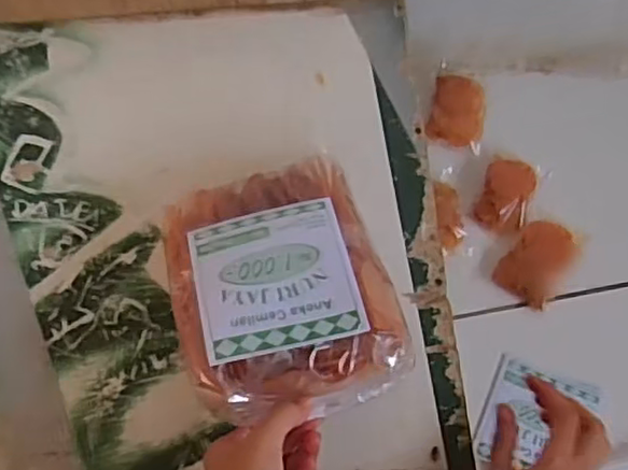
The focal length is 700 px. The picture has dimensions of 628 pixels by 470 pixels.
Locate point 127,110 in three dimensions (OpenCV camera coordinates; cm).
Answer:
(-14.6, -9.8, 55.6)

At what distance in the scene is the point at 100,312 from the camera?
1.655ft

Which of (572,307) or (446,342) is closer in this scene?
(446,342)

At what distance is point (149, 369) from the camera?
0.495 m

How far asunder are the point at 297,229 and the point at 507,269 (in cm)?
30.8

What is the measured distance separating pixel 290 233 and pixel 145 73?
0.213 m

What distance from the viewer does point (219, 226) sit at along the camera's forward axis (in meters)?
0.456

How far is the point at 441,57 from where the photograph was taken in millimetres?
756

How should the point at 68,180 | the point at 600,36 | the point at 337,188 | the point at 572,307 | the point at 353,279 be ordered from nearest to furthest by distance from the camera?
the point at 353,279, the point at 337,188, the point at 68,180, the point at 600,36, the point at 572,307

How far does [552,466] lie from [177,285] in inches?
10.29

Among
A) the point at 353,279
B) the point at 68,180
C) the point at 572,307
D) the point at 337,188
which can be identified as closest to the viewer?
the point at 353,279

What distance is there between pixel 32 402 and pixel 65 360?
0.114ft

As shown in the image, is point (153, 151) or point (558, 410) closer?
point (558, 410)

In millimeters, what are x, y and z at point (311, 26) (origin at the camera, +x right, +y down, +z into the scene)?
(-2, -170, 577)

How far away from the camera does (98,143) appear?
1.798 ft

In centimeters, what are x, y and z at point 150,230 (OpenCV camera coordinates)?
(-12.2, -0.3, 52.6)

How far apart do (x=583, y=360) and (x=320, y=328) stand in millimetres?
615

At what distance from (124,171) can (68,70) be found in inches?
3.86

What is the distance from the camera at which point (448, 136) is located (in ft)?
2.483

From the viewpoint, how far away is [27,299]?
509 millimetres

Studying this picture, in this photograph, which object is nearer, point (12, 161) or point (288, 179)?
point (288, 179)

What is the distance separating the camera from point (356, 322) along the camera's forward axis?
16.32 inches

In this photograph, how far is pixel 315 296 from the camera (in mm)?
423
